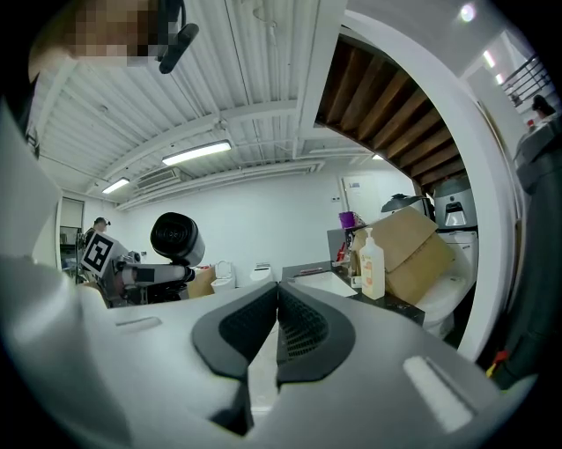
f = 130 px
> What's the depth to the point at <269, 205>? A rough figure will do.
10 feet
> What's the depth to the point at <333, 136>? A rough figure will do.
7 feet
> What's the depth to the point at <331, 176>? A rough figure will do.
10 feet
> What's the depth to the point at <387, 172>? A rough figure will do.
10 feet
> What's the depth to the point at <179, 164>? A rough figure will do.
8 feet
> What's the depth to the point at <257, 223>? A rough figure will do.
10 feet
> how far apart the point at <269, 205> and the point at <343, 317>
A rough figure will do.
10 feet
> How far is it from the point at <331, 176> over to the point at <257, 223>? A rough figure will do.
7 feet
